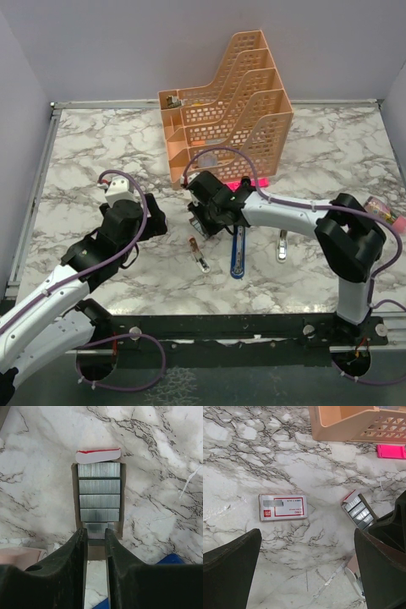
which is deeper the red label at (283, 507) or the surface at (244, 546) The red label at (283, 507) is further away.
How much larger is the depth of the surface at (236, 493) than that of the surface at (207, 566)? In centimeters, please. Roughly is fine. The surface at (236, 493) sits 19 centimetres further back.
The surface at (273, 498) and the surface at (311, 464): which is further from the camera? The farther one is the surface at (311, 464).
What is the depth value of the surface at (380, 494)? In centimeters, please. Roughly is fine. 33 centimetres or so.
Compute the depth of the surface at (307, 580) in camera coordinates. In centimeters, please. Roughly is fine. Roughly 28 centimetres from the viewpoint.
